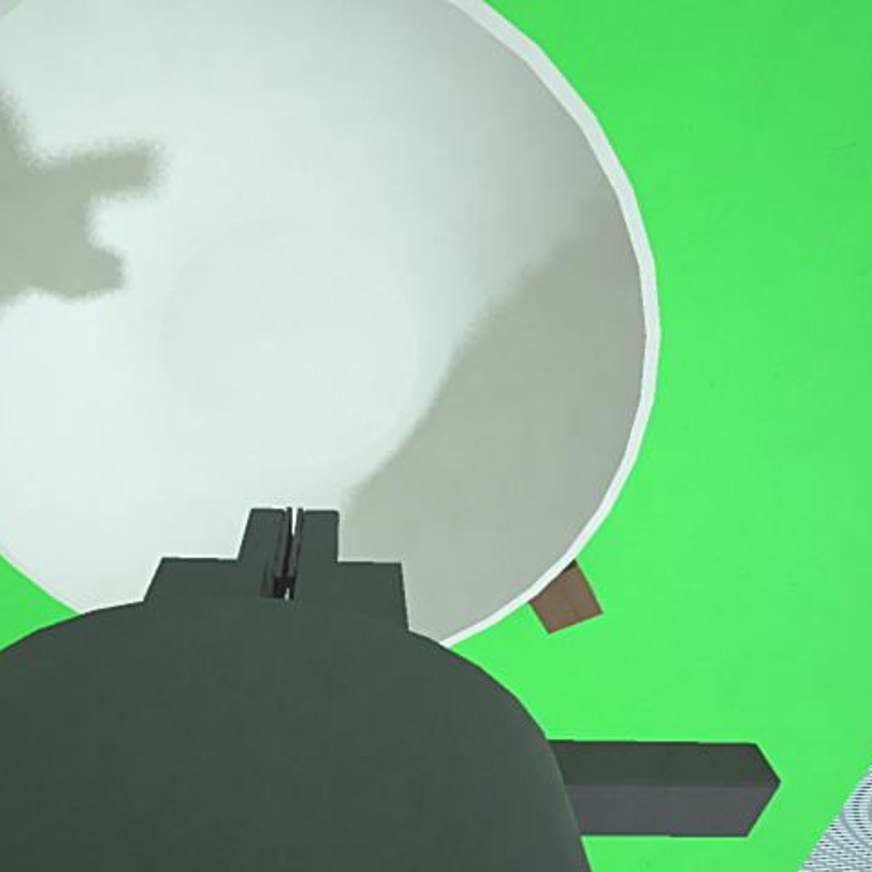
Pointing the TCP at the bowl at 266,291 means moving it in the image up.
The sideways correction needed to align the end effector with the block is 3 inches to the right.
Distance from the fingertips to the point at 393,227: 3 inches.
The move that takes the tool tip to the point at 391,536, in its own frame, is 1 inch to the right, 2 inches down and 2 inches forward.
The gripper's remaining advance to be level with the bowl is 3 inches.
Relative to my fingers, the bowl is on my left.
